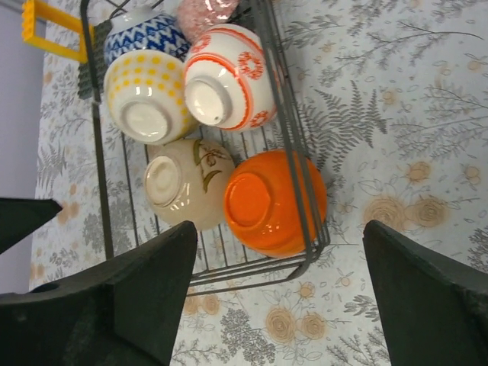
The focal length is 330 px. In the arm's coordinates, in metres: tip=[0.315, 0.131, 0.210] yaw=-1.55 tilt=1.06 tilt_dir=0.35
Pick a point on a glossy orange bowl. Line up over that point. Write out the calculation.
Glossy orange bowl: at (261, 210)
Going straight down, the gripper lands at: (389, 222)
Error right in the picture ≈ -0.097 m
Error up in the picture ≈ 0.013 m
Picture right, in the arm's axes = (cos(yaw), sin(yaw)) = (cos(-1.55), sin(-1.55)) = (0.021, -1.000)
Picture up, in the arm's axes = (-sin(yaw), cos(yaw)) = (1.000, 0.021)
Move = error right · picture right + error up · picture up = -0.097 · (0.021, -1.000) + 0.013 · (1.000, 0.021) = (0.011, 0.097) m
Goal = tip + move = (0.315, 0.131) + (0.011, 0.097) = (0.326, 0.228) m
Length of the move = √(0.011² + 0.097²) = 0.098 m
Already lined up (within 0.02 m)? 0.098 ≥ 0.02, so no
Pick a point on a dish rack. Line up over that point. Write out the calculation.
Dish rack: at (241, 271)
Going straight down, the gripper lands at: (389, 222)
Error right in the picture ≈ -0.182 m
Error up in the picture ≈ -0.059 m
Picture right, in the arm's axes = (cos(yaw), sin(yaw)) = (cos(-1.55), sin(-1.55)) = (0.021, -1.000)
Picture up, in the arm's axes = (-sin(yaw), cos(yaw)) = (1.000, 0.021)
Move = error right · picture right + error up · picture up = -0.182 · (0.021, -1.000) + (-0.059) · (1.000, 0.021) = (-0.063, 0.181) m
Goal = tip + move = (0.315, 0.131) + (-0.063, 0.181) = (0.252, 0.312) m
Length of the move = √((-0.063)² + 0.181²) = 0.192 m
Already lined up (within 0.02 m)? 0.192 ≥ 0.02, so no
